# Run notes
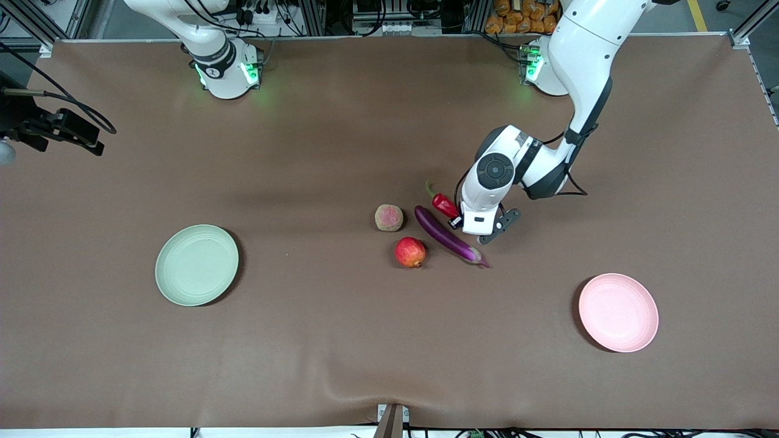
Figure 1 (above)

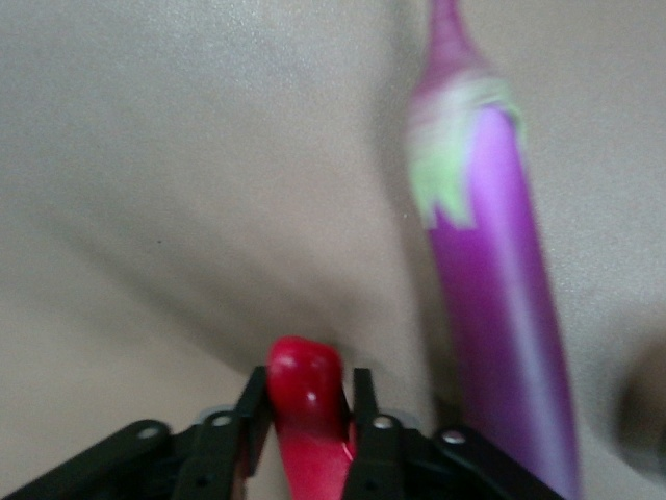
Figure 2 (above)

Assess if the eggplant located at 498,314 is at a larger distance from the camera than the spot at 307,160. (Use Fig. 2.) no
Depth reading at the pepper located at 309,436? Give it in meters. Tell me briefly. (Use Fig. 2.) Its depth is about 0.141 m.
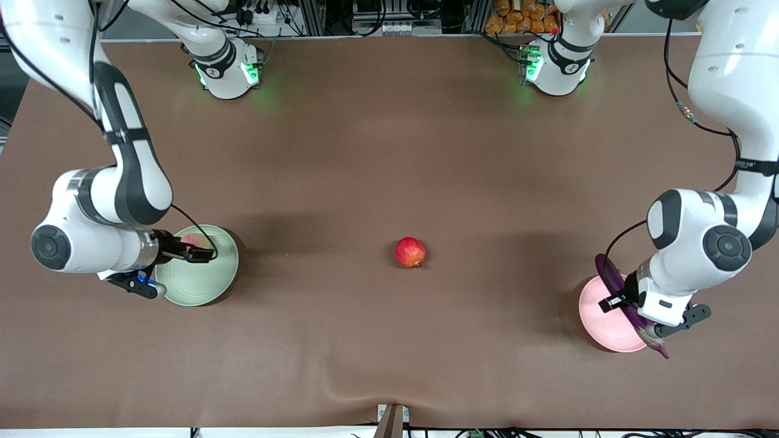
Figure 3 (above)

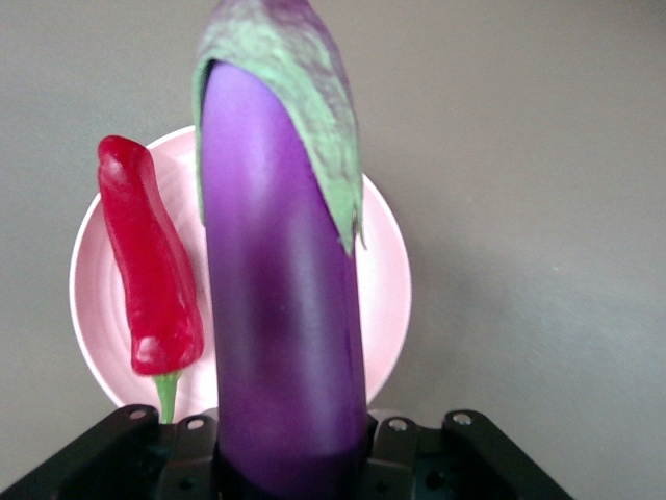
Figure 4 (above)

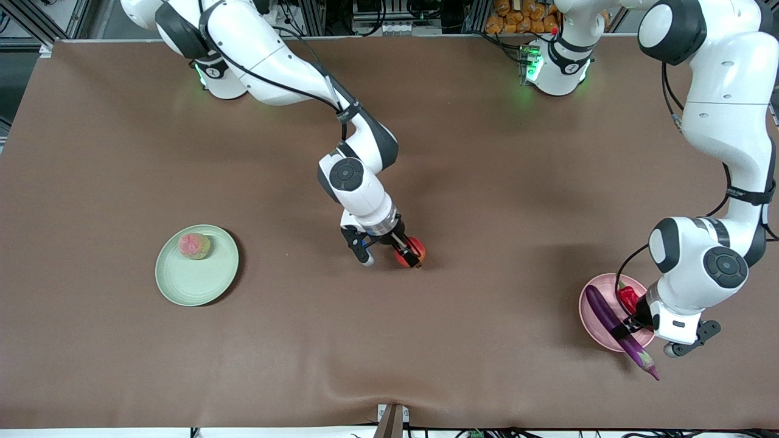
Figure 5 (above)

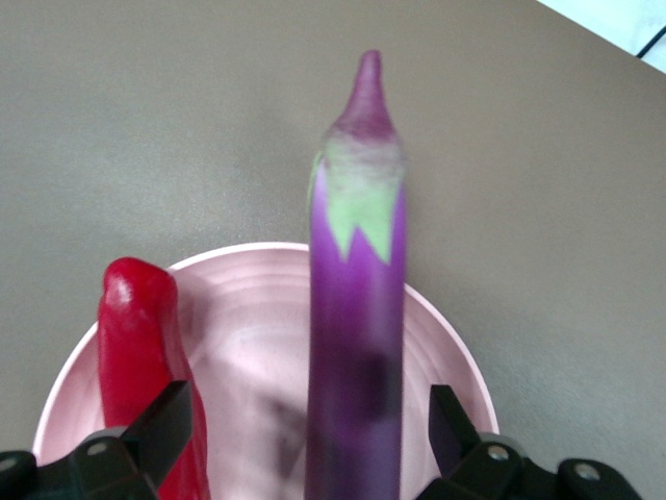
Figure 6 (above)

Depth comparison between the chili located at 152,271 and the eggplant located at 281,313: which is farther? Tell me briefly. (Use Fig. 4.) That's the chili.
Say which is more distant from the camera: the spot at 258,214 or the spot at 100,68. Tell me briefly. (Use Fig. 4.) The farther one is the spot at 100,68.
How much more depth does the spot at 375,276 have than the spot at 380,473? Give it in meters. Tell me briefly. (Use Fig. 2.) By about 0.077 m.
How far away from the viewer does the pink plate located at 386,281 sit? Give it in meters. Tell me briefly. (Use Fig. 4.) Roughly 0.245 m from the viewpoint.
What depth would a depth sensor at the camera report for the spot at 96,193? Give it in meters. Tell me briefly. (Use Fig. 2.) 0.165 m, roughly.
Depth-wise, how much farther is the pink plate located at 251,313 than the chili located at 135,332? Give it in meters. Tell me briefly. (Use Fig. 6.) by 0.048 m
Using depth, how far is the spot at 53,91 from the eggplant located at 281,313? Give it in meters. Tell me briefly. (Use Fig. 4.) About 0.262 m.
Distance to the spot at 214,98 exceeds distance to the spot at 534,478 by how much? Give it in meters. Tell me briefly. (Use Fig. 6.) The spot at 214,98 is 0.105 m farther back.
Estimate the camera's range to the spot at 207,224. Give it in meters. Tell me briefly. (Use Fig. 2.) Somewhere near 0.165 m.
